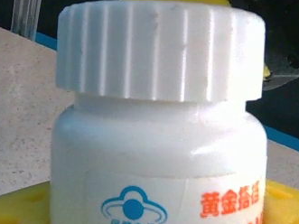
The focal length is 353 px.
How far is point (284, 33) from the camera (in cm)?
13.1
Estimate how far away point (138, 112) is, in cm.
5.5
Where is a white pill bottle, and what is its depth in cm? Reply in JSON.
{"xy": [160, 169], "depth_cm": 5.2}
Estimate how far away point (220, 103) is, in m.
0.06
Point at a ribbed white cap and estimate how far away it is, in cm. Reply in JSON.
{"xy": [160, 56], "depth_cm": 5.2}
